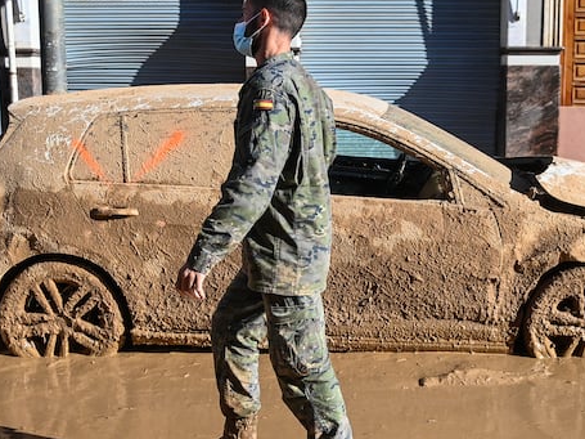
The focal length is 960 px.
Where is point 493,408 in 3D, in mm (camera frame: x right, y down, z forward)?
(967, 912, 4645)

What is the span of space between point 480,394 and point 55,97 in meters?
2.93

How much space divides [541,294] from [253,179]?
2455 mm

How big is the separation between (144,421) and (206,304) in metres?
0.95

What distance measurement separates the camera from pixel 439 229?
5.17 m

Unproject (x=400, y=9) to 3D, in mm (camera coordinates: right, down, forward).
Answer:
(1222, -2371, 10836)

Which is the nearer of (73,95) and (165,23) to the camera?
(73,95)

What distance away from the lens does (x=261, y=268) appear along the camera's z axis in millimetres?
3497

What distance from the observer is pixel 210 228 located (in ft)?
10.9

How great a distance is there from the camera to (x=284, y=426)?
14.6ft

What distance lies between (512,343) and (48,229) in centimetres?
263

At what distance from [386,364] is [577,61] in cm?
665

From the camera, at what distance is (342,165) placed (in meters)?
6.18

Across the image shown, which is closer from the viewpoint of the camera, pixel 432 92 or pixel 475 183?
pixel 475 183

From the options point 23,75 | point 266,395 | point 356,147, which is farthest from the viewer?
point 23,75

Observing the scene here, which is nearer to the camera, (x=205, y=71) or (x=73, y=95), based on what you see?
(x=73, y=95)

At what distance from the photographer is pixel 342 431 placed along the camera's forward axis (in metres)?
3.54

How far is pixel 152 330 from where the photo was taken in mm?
5388

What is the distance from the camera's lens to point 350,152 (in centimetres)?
616

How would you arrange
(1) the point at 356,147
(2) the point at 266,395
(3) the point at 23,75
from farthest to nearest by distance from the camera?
1. (3) the point at 23,75
2. (1) the point at 356,147
3. (2) the point at 266,395

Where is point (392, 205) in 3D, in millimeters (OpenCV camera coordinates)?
(543, -77, 5202)

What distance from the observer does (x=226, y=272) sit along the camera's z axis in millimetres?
5239

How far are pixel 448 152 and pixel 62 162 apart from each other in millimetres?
2135
